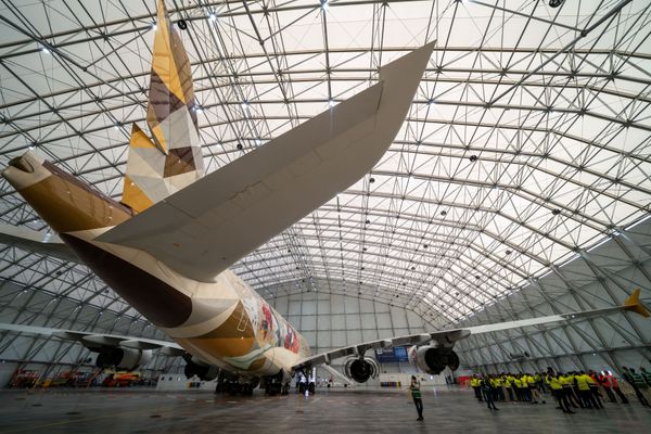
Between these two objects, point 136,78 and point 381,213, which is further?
point 381,213

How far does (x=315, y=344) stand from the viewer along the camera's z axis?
4284 cm

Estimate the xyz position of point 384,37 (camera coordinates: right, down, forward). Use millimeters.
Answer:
(3004, -9124, 14391)

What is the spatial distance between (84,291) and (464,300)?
4462 cm

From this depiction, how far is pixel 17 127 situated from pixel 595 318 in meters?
43.0

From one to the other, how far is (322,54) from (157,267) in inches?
575

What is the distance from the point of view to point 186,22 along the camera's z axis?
13094 mm

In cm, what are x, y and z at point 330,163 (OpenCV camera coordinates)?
(6, -71, 372)

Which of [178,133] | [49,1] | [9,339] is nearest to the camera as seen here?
[178,133]

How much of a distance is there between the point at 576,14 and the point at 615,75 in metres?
3.54

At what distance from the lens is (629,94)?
1427 centimetres

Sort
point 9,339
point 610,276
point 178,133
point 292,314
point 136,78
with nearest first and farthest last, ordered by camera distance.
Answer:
point 178,133, point 136,78, point 610,276, point 9,339, point 292,314

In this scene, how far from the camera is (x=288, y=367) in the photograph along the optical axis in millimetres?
16344

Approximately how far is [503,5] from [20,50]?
2304cm

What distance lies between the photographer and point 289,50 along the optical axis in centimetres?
1541

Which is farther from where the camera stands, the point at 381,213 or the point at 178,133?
the point at 381,213

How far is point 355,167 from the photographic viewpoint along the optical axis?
3.89m

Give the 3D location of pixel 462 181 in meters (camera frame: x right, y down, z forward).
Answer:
(10.67, -2.74, 22.02)

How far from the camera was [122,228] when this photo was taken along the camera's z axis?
4086 mm

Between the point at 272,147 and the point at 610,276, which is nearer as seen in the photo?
the point at 272,147

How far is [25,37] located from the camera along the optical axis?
13578 mm

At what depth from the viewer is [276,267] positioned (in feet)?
133

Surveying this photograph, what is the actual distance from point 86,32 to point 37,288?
27057 mm
